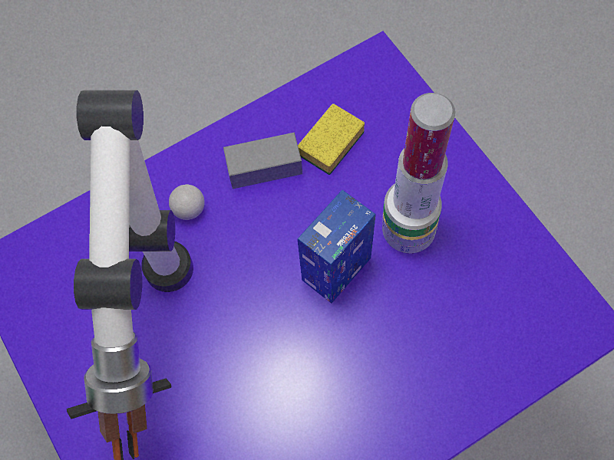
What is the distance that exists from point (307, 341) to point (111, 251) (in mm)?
415

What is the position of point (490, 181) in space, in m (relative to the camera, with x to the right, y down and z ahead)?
(0.299, -0.080, 1.327)

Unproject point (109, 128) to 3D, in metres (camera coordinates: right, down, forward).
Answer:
(-0.224, -0.115, 0.922)

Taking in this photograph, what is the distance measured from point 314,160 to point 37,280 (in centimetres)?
48.0

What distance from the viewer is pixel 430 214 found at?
1.184 m

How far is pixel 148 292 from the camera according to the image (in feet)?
4.164

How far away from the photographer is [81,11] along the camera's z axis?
248.1 cm

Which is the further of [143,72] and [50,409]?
[143,72]

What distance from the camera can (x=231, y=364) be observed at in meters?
1.219

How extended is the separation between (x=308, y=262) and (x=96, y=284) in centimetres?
35.7

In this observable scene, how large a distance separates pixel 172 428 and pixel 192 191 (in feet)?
1.194

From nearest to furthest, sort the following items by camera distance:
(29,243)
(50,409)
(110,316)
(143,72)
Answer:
(110,316) < (50,409) < (29,243) < (143,72)

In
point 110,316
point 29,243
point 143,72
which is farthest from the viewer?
point 143,72

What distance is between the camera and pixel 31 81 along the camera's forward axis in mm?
2384

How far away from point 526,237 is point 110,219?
0.681 m

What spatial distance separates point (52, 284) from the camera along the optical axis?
1280mm

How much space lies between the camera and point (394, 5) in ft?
8.044

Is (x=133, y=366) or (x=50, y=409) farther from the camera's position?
(x=50, y=409)

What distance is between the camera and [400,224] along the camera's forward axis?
1.189m

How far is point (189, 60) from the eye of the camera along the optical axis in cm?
239.6

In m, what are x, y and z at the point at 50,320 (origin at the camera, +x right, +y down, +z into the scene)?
(-0.397, 0.139, 1.256)

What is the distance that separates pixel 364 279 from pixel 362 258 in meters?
0.047

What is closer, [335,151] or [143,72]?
[335,151]
